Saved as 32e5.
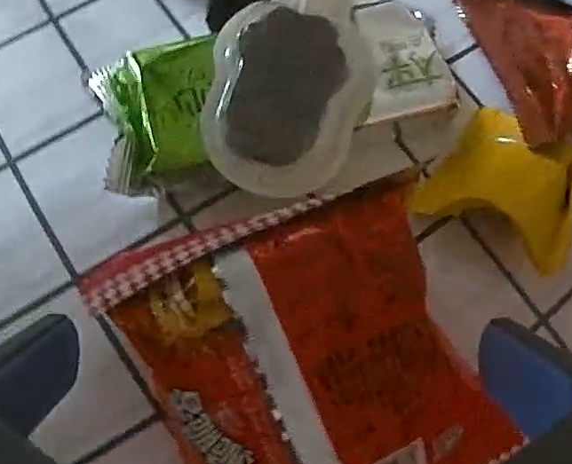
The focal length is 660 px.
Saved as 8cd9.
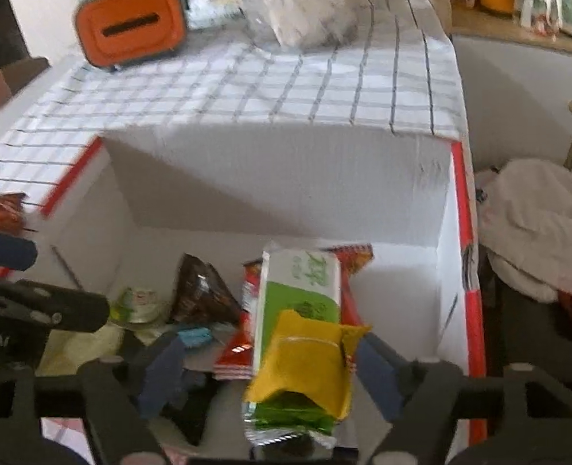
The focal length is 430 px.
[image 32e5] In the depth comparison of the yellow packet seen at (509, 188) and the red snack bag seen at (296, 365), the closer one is the red snack bag.
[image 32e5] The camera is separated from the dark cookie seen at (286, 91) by 20 centimetres.
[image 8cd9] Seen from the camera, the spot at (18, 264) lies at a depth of 20 centimetres.
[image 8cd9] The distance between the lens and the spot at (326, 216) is 34 centimetres.
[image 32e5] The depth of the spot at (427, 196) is 21 centimetres.
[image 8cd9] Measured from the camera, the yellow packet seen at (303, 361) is 20 centimetres away.
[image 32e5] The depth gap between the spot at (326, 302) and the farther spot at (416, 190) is 5 centimetres.
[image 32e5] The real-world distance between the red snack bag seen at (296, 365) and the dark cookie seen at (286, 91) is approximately 9 centimetres.
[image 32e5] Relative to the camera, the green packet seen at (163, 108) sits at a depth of 20 centimetres.
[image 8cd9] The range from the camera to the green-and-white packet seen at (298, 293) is 25 centimetres.
